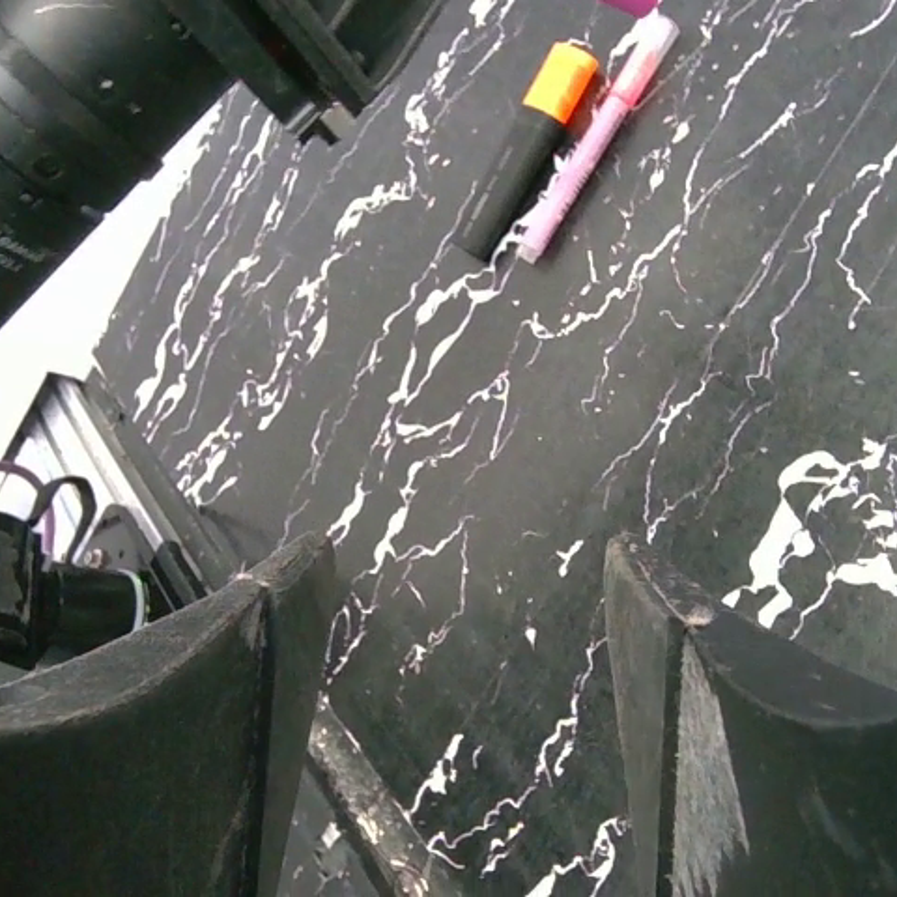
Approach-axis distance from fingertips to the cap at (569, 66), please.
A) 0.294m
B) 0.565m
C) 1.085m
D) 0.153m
A
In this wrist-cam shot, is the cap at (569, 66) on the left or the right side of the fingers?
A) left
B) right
B
